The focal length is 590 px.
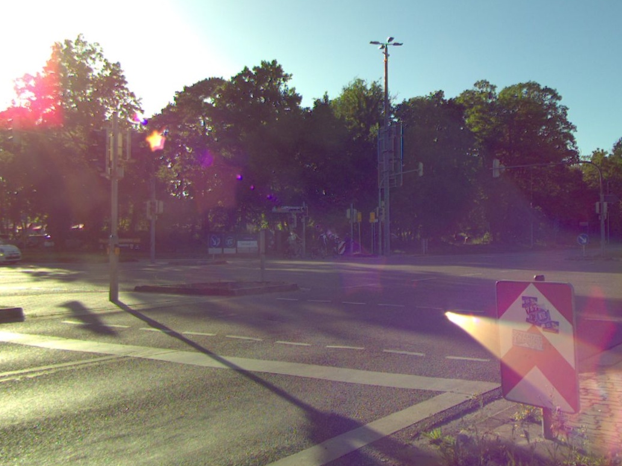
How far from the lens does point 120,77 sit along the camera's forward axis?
49191 mm

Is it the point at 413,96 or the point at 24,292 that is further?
the point at 413,96

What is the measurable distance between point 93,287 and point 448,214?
5774 cm

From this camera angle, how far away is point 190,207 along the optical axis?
48187 millimetres

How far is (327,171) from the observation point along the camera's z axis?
53.8 meters

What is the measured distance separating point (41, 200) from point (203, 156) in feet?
43.5

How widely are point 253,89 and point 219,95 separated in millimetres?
3689

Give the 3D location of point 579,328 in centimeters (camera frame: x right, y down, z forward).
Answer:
(377, 129, 843)

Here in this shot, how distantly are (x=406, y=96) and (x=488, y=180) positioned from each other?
13.5 meters

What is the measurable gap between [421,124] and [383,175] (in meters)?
22.9

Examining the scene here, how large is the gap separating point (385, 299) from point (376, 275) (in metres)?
5.37

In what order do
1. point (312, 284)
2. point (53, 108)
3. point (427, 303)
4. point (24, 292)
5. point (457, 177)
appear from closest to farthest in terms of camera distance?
point (427, 303), point (24, 292), point (312, 284), point (53, 108), point (457, 177)

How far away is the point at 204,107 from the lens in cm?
5850

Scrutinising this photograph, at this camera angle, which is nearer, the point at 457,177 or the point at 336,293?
the point at 336,293

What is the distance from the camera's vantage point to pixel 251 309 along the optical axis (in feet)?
31.7

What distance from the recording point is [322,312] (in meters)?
9.45

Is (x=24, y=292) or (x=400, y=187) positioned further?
(x=400, y=187)

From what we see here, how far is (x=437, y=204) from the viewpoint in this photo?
212 ft

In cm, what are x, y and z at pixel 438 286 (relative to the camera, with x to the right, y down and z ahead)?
(291, 117, 1361)

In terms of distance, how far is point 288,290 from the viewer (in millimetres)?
12601

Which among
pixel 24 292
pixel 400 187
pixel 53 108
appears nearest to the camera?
pixel 24 292

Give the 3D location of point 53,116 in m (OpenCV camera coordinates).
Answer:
(-20.02, -8.70, 45.61)

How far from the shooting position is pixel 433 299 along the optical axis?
11.4 metres
